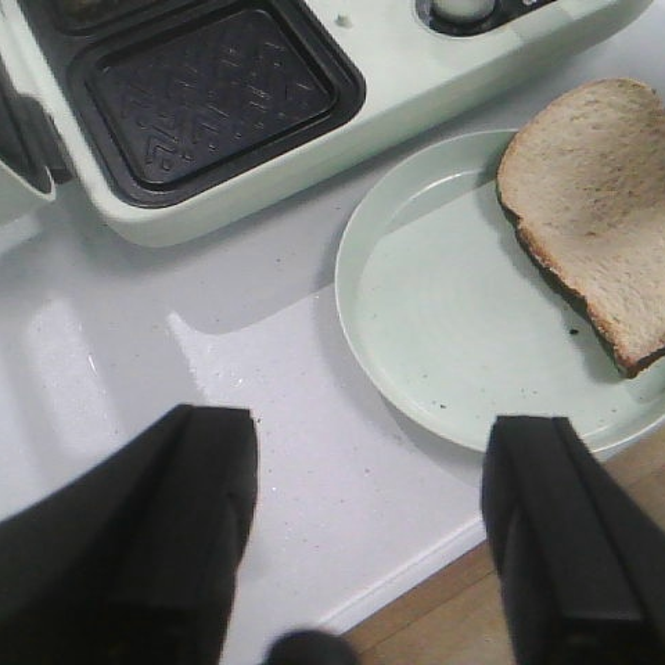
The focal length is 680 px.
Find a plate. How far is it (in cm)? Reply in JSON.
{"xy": [459, 331], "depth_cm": 34.1}
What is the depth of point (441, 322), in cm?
34.3
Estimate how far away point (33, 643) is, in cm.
6.2
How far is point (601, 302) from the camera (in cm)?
32.2
